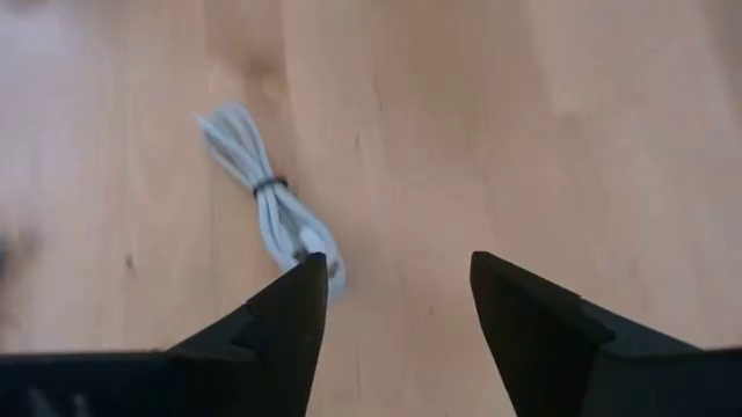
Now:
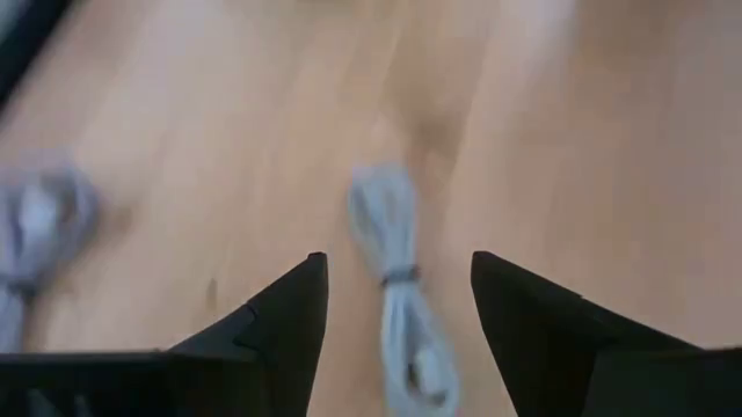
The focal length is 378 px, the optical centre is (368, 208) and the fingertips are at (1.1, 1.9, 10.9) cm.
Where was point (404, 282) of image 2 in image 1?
[268, 184]
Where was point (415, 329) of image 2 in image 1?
[291, 214]
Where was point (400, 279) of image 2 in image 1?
[265, 184]
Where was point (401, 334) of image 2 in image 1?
[278, 221]
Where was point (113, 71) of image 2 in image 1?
out of view
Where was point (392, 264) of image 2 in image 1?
[257, 178]
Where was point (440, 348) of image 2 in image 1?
[316, 225]
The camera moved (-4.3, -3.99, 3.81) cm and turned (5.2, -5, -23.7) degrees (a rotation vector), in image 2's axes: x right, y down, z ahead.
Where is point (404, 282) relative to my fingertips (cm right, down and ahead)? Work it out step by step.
Match in image 1: (268, 184)
Lens distortion: small
Corrected for the turn = (268, 184) rotated by (-5.2, 5, 23.7) degrees = (313, 187)
Disparity in y = 187 − 282 = -95 px
Pixels from centre = 187 − 208 = -21 px
Depth = (focal length × move down − pixels from centre × move ahead) / disparity = (378 × (-3.99) − (-21) × 3.81) / (-95) = (-1508.22 − (-80.01)) / (-95) = -1428.21 / (-95) = 15.0 cm
Right of the camera = (x − centre x) × depth / focal length = (404 − 368) × 15.0 / 378 = 1.4 cm
Down from the camera = (y − centre y) × depth / focal length = (282 − 208) × 15.0 / 378 = 2.9 cm
From the fingertips = (right, down, depth) − fingertips = (1.4, 2.9, 15.0) − (1.1, 1.9, 10.9) = (0.3, 1.0, 4.1) cm
Between the fingers? no
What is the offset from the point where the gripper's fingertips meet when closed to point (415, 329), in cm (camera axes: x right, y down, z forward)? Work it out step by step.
Match in image 1: (291, 214)
Lens distortion: small
Corrected for the turn = (291, 214) rotated by (-5.2, 5, 23.7) degrees = (321, 223)
Disparity in y = 223 − 329 = -106 px
Pixels from centre = 223 − 208 = 15 px
Depth = (focal length × move down − pixels from centre × move ahead) / disparity = (378 × (-3.99) − 15 × 3.81) / (-106) = (-1508.22 − 57.15) / (-106) = -1565.37 / (-106) = 14.8 cm
Right of the camera = (x − centre x) × depth / focal length = (415 − 368) × 14.8 / 378 = 1.8 cm
Down from the camera = (y − centre y) × depth / focal length = (329 − 208) × 14.8 / 378 = 4.7 cm
From the fingertips = (right, down, depth) − fingertips = (1.8, 4.7, 14.8) − (1.1, 1.9, 10.9) = (0.7, 2.8, 3.9) cm
Between the fingers? no
